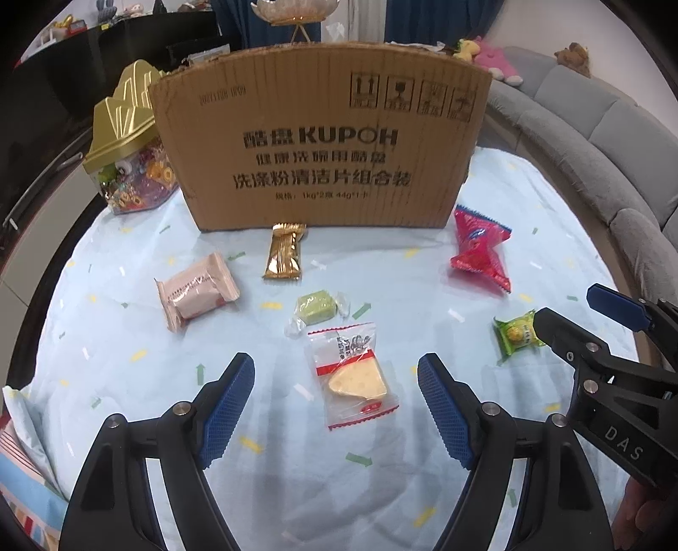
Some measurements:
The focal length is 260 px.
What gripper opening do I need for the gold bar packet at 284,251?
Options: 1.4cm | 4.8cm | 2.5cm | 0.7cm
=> 2.5cm
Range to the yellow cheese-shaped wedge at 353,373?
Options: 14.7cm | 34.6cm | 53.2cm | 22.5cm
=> 14.7cm
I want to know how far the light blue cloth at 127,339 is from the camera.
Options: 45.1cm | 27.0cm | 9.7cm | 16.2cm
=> 16.2cm
